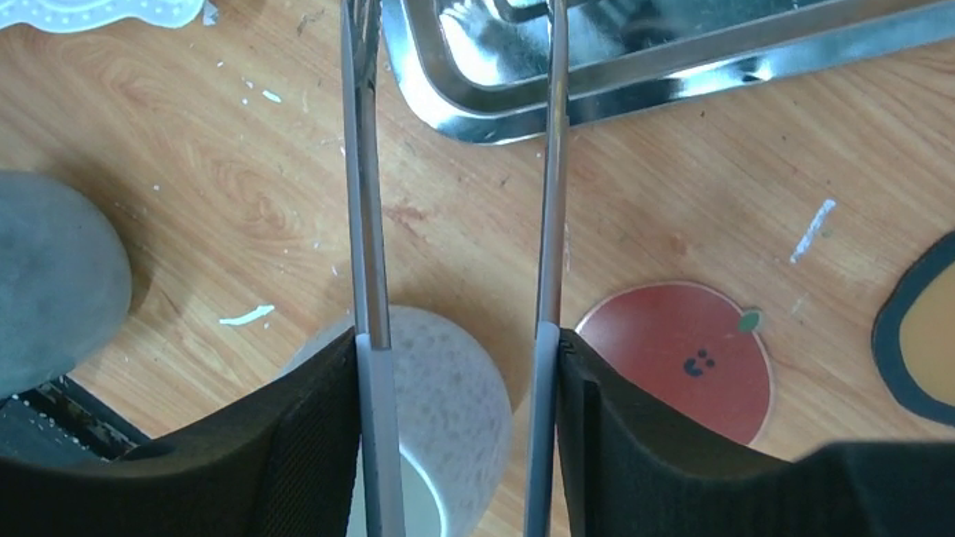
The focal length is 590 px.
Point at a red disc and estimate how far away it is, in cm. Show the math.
Location: (661, 329)
Opposite edges: (608, 297), (771, 395)
Size in pixels = √((771 − 608)² + (395 − 297)²) = 190 px
Actual size ≈ 7.7 cm
Distance = focal length × actual size ÷ size in pixels = 590 × 7.7 ÷ 190 = 23.9 cm
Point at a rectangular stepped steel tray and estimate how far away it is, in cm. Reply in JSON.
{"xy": [705, 14], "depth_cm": 20.1}
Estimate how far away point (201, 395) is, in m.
0.311
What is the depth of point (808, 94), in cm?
20.2
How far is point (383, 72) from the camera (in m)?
0.234
